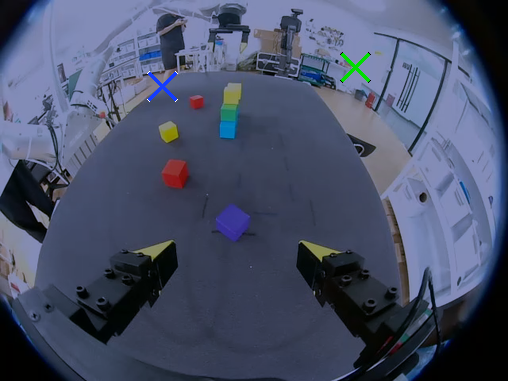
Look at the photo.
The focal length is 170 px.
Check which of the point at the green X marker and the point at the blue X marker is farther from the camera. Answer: point at the green X marker
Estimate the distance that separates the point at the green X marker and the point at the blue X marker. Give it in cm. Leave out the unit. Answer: 468.5
